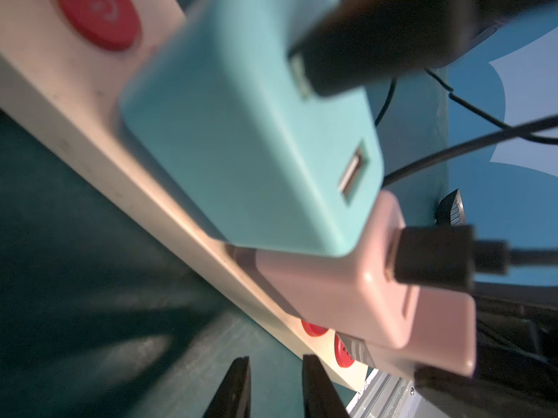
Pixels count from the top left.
Determine the left-right offset of the red button seen at 105,21 from the fingertips. Answer in cm. Return JSON. Positive means right.
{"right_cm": -4.1}

How much reach is still needed along the approach axis to get level with the red button seen at 105,21 in cm? Return JSON.
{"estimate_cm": 0.8}

In the gripper's own coordinates, how far up or down is the red button seen at 105,21 from its approach axis in cm? Return JSON. Use signs: + is up.
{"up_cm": 10.3}

